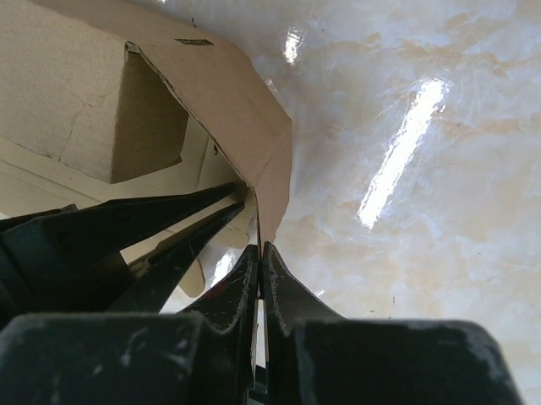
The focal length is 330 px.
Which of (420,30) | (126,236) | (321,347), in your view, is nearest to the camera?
(321,347)

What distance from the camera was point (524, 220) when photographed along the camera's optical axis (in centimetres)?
18.9

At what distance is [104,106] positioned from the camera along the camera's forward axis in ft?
0.376

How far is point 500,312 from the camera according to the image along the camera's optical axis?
0.218m

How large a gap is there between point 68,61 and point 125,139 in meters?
0.031

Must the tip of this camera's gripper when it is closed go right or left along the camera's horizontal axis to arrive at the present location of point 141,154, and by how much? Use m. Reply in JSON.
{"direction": "left", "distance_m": 0.053}

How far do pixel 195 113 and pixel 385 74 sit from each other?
112mm

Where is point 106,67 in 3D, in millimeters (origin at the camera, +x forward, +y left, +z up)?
(109, 54, 46)

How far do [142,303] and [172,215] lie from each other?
1.80 inches

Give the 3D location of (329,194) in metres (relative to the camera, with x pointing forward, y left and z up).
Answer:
(0.209, -0.037, 0.007)

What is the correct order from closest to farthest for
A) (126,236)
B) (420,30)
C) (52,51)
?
(52,51)
(126,236)
(420,30)

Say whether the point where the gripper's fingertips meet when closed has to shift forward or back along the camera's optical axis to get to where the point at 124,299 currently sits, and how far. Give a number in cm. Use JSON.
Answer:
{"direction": "back", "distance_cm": 1.9}

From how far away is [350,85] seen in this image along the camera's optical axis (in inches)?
7.08

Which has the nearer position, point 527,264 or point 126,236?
point 126,236

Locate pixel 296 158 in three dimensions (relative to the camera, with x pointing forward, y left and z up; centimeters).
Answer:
(20.4, -1.6, 2.9)

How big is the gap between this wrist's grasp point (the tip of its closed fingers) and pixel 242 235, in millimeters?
90

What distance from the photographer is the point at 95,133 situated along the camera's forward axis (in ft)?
0.391

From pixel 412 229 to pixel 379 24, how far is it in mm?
119

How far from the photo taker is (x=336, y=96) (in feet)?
0.603

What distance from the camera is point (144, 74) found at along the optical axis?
120mm

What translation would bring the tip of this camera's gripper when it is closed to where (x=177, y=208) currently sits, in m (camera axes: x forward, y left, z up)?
(0.020, 0.044, 0.018)

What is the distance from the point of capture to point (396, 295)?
0.756 ft

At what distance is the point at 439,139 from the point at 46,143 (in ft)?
0.614

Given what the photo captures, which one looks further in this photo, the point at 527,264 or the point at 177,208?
the point at 527,264

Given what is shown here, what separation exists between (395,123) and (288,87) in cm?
6.3

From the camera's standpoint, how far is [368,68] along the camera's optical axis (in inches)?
6.87

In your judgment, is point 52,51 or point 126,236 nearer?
point 52,51
